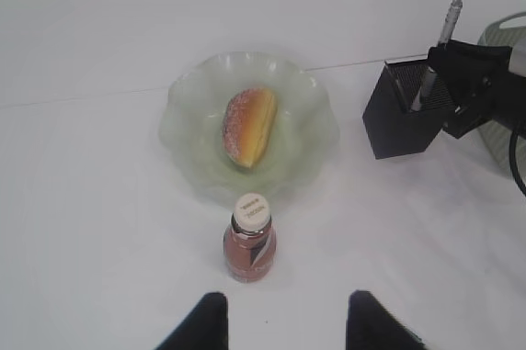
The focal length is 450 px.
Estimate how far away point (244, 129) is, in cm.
54.6
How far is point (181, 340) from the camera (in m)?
0.092
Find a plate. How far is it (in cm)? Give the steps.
Pixel: (306, 132)
Edges: (181, 171), (319, 82)
Size in the image = √((319 − 181)² + (171 − 82)²) = 164 px
True size ≈ 21.5 cm
Distance from the camera = focal length × true size ÷ size in the image = 450 × 21.5 ÷ 164 = 59.0 cm
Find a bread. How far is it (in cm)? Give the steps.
Pixel: (251, 112)
Edges: (238, 163), (257, 88)
Size in the image = √((257 − 238)² + (163 − 88)²) = 77 px
True size ≈ 10.2 cm
Distance from the camera = focal length × true size ÷ size in the image = 450 × 10.2 ÷ 77 = 59.6 cm
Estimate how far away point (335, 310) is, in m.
0.527
